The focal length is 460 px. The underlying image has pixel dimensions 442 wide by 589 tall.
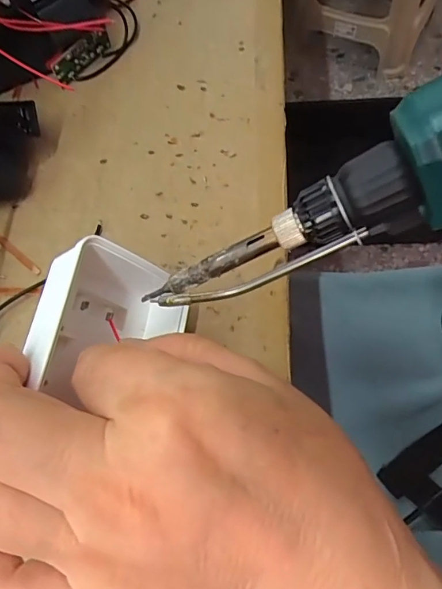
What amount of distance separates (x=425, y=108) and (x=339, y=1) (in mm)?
1712

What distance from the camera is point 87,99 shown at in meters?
0.27

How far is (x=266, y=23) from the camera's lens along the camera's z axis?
28.3cm

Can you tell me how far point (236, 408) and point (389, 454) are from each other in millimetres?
322

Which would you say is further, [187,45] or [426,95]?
[187,45]

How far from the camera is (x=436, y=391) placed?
0.36 meters

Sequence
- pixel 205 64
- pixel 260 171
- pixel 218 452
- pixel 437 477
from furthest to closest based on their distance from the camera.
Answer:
pixel 437 477 → pixel 205 64 → pixel 260 171 → pixel 218 452

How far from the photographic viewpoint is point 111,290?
0.643 feet

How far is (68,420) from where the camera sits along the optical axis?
0.12 m

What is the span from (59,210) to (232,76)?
127mm

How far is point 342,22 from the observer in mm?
1218

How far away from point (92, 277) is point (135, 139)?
10.0 cm

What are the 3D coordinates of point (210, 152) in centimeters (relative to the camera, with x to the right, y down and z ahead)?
(-0.6, -7.7, 24.7)

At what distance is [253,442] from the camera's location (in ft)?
0.38

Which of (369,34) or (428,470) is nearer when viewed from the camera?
(428,470)

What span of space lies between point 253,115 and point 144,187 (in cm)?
7.5

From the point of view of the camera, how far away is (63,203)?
241mm

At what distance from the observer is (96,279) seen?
0.632ft

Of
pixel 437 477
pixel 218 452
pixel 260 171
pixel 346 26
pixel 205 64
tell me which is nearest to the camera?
pixel 218 452

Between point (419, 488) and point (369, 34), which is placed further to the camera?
point (369, 34)

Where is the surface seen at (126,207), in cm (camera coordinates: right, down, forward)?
(-4.9, -4.5, 23.7)

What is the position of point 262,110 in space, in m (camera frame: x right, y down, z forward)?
(0.023, -0.104, 0.258)

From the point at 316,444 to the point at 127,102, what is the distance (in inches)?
8.79
